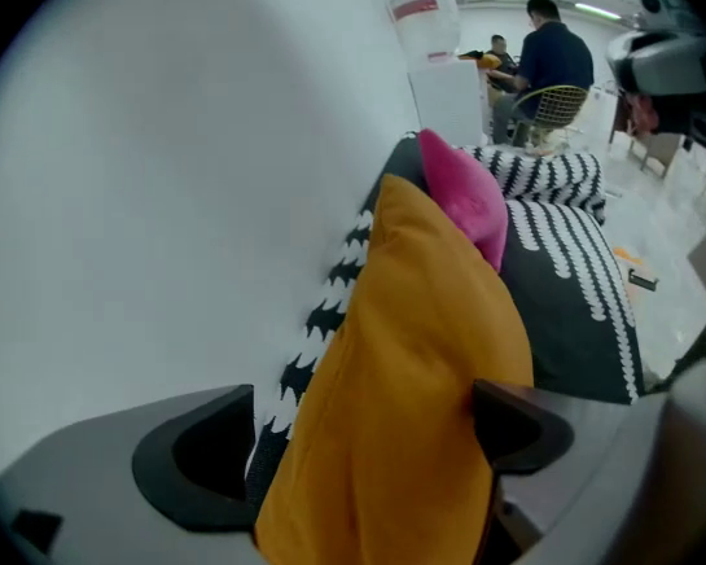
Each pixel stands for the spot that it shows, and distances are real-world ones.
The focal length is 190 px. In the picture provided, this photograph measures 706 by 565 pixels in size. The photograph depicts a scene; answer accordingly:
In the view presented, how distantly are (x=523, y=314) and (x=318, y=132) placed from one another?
48.5cm

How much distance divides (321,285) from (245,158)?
14.9cm

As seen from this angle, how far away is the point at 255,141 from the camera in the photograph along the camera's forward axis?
14.4 cm

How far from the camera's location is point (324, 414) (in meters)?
0.102

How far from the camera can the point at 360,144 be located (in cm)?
29.0

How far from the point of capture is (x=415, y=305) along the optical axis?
11.6 centimetres

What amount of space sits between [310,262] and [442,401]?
179 millimetres

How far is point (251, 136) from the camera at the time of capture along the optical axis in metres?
0.140

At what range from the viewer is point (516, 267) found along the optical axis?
0.386 meters

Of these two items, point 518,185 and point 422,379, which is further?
point 518,185

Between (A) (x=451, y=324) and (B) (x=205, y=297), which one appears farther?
(B) (x=205, y=297)

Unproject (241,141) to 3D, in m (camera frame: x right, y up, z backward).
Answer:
(-0.093, 0.116, -0.133)

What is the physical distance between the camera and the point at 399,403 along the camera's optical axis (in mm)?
88

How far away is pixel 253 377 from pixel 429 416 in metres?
0.143

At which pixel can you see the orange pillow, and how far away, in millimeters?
[412, 358], 101 millimeters

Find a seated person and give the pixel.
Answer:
(549, 55)

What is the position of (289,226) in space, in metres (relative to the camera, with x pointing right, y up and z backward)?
(-0.062, 0.055, -0.186)

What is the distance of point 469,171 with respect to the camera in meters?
0.318

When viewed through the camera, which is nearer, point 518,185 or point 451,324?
point 451,324
